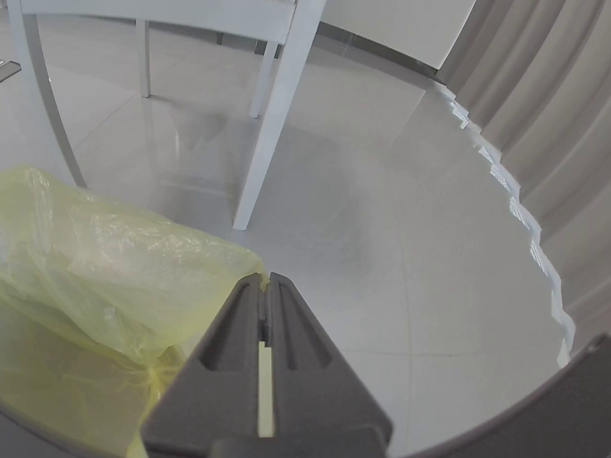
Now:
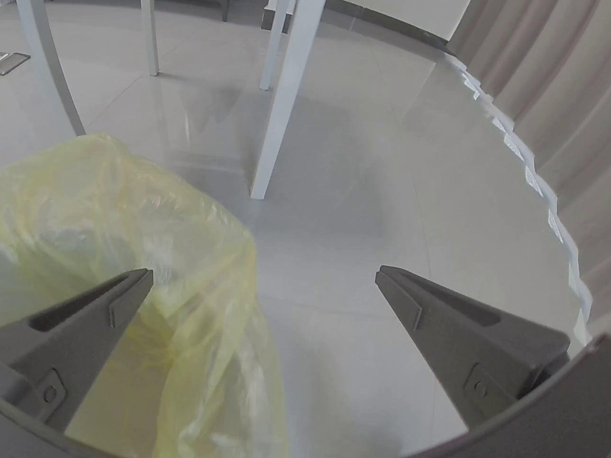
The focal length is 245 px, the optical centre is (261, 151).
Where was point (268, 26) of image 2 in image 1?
[260, 52]
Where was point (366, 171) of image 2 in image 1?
[349, 203]
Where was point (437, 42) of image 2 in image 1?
[427, 70]
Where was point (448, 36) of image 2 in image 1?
[438, 65]
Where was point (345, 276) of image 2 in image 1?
[322, 308]
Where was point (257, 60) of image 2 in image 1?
[248, 86]
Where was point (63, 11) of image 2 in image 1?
[61, 22]
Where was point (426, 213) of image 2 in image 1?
[406, 246]
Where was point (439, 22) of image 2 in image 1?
[429, 51]
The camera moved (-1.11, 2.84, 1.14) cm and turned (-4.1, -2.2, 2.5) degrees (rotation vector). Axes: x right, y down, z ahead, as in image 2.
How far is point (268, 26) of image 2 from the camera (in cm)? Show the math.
Match in image 1: (260, 52)
Lens distortion: too large to triangulate
Depth ≈ 106.1 cm
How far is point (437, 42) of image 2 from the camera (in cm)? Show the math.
Match in image 1: (427, 70)
Lens distortion: too large to triangulate
Depth ≈ 151.2 cm
